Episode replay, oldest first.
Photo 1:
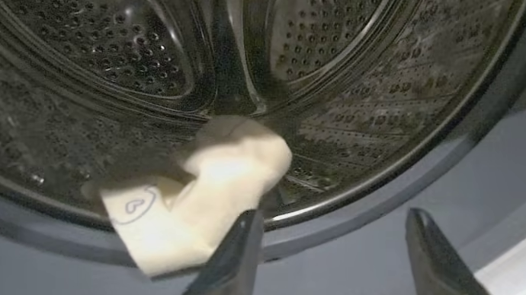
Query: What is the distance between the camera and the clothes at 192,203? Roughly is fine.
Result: About 200 mm.
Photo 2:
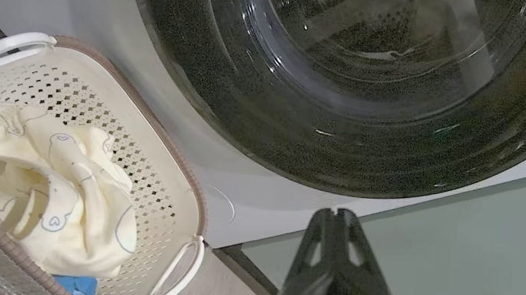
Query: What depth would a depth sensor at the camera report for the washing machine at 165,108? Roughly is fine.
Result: About 542 mm.
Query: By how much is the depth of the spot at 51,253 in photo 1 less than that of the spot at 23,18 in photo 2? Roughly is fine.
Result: 300 mm.
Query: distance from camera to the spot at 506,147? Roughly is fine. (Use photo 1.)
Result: About 160 mm.
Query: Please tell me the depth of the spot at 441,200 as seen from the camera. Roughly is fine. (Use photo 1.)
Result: About 187 mm.
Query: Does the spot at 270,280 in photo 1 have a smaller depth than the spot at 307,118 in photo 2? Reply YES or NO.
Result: YES.
